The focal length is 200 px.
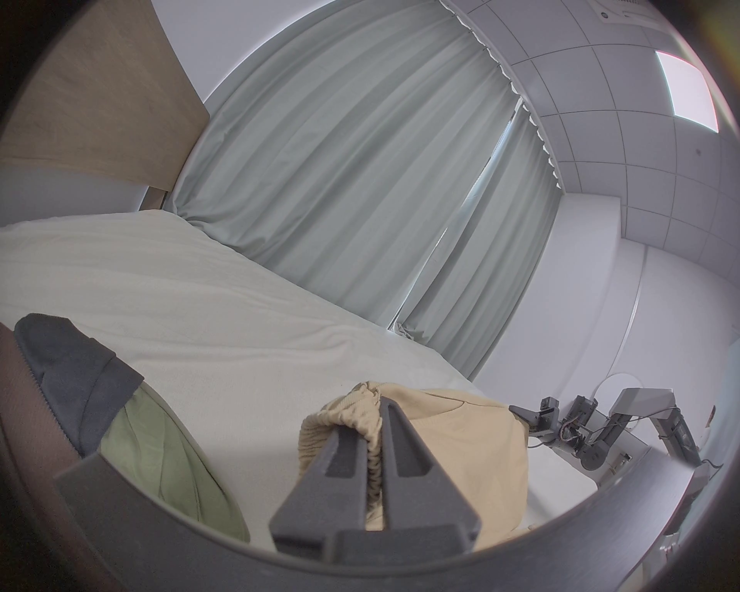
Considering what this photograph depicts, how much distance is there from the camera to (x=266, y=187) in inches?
31.28

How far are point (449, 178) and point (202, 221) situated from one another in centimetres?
141.0

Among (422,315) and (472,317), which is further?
(472,317)

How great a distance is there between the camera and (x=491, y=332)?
180.5cm

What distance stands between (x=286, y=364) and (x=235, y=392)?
131 mm

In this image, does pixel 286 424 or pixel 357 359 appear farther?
pixel 357 359

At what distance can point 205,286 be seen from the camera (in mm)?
382

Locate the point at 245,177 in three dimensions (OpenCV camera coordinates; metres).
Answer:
(-0.564, -0.542, 0.737)

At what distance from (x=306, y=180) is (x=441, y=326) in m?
1.43

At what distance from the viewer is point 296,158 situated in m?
0.80

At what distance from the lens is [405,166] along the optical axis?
3.282 ft

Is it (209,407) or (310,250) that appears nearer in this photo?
(209,407)

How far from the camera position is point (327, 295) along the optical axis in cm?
110.3

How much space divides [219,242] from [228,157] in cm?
39.5

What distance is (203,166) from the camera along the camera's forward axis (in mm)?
628

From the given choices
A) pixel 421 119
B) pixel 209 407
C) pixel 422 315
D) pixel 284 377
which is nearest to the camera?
pixel 209 407

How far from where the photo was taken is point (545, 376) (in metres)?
1.45

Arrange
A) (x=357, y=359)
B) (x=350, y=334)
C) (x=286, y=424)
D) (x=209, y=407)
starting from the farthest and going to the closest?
(x=350, y=334) > (x=357, y=359) > (x=286, y=424) > (x=209, y=407)

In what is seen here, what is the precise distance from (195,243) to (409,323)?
4.277 feet

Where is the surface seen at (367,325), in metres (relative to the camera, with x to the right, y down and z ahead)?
(-0.010, 0.156, 1.075)

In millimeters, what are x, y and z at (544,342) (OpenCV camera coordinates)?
(1734, 459, 1559)

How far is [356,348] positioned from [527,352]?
1.96 metres

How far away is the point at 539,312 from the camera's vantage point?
5.537ft
